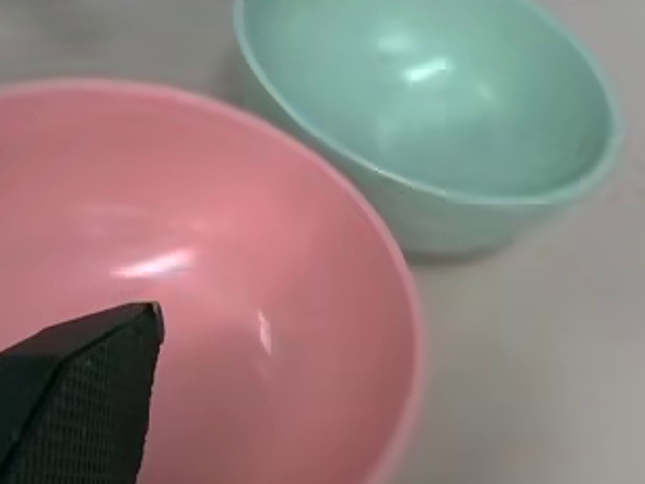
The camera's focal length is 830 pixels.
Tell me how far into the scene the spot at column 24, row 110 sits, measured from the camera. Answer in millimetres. 214 mm
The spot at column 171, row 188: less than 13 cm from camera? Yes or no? no
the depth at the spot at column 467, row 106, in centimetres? 33.0 cm
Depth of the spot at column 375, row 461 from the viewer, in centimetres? 17.8 cm
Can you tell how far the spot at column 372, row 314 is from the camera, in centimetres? 21.6 cm
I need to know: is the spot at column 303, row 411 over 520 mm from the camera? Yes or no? no
